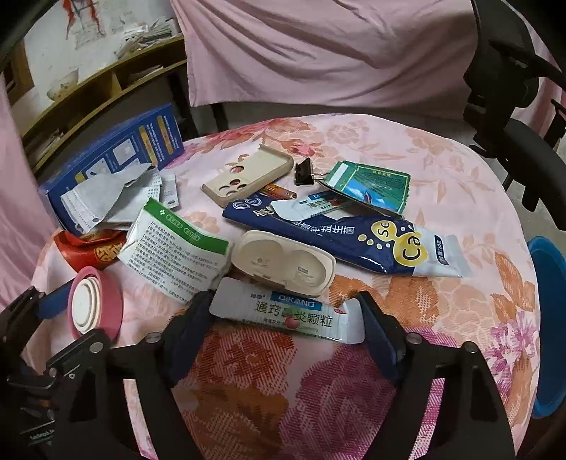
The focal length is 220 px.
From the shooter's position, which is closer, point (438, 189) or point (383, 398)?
point (383, 398)

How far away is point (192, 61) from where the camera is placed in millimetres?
713

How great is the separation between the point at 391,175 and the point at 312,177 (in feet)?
0.224

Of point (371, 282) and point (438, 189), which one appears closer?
point (371, 282)

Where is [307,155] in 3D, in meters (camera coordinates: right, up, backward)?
(0.026, 0.077, -0.197)

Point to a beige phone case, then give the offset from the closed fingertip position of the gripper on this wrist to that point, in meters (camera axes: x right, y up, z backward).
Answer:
(248,173), offset (-0.030, 0.091, -0.054)

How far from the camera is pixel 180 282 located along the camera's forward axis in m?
0.120

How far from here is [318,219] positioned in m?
0.136

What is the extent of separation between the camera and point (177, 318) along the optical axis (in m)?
0.083

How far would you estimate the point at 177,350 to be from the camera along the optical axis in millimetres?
67

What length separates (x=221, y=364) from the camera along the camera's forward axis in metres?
0.089

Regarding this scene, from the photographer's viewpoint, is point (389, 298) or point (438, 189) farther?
point (438, 189)

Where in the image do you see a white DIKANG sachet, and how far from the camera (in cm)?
[288,317], 10.1 cm

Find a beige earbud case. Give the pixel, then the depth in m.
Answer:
(283, 263), 0.113 m

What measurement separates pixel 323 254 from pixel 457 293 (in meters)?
0.091

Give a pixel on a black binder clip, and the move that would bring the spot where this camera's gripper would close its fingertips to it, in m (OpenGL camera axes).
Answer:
(305, 172), offset (0.020, 0.090, -0.048)

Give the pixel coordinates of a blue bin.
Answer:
(548, 318)

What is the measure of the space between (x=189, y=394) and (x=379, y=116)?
106.9cm

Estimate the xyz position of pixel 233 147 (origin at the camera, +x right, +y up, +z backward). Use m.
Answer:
(-0.052, 0.097, -0.221)

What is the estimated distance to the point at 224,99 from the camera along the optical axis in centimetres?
92.0

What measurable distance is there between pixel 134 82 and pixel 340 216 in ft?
3.262

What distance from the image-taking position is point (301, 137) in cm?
21.1

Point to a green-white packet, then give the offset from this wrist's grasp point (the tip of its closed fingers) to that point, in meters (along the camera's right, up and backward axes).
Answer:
(177,247), offset (-0.067, 0.029, 0.001)
